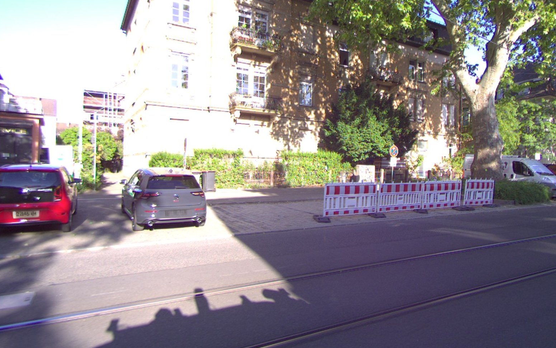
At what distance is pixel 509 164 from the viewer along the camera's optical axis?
758 inches

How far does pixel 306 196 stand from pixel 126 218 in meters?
8.01

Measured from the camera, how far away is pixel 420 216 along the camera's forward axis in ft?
38.5

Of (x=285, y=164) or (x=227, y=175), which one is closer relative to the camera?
(x=227, y=175)

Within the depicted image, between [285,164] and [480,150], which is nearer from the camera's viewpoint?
[480,150]

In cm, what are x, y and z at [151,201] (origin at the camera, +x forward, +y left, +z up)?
(837, 293, -60)

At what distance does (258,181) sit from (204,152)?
142 inches

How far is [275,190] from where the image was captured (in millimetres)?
18669

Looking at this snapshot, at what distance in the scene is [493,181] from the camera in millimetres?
16736

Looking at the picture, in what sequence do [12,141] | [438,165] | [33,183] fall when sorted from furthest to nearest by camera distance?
[438,165] > [12,141] > [33,183]

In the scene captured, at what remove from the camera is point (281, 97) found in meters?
24.6

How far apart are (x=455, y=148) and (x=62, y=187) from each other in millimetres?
34843

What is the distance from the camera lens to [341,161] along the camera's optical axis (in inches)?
1092

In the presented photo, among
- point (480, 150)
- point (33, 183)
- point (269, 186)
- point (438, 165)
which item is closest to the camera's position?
point (33, 183)

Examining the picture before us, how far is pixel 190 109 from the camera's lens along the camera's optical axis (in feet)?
71.7

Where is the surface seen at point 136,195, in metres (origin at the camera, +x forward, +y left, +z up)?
(8.56, 3.36, -0.48)

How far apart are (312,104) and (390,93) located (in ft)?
18.4

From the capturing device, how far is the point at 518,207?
1429 cm

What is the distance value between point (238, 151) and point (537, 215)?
44.8 feet

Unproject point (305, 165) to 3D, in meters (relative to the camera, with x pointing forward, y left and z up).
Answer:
(21.74, -1.71, 0.48)

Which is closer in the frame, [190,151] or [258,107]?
[190,151]

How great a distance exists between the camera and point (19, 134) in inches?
1065

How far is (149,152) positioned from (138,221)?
43.2 feet
